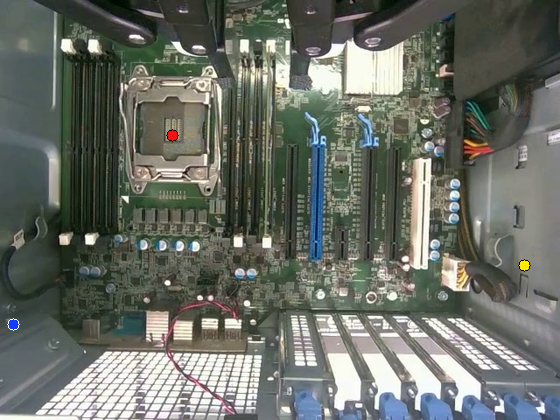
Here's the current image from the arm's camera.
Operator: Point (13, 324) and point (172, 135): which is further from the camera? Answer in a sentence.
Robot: My answer is point (172, 135).
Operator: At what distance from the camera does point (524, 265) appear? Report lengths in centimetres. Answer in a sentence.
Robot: Its depth is about 21.6 cm.
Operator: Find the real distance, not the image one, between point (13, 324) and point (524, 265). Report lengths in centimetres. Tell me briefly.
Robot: Straight line: 32.2 cm.
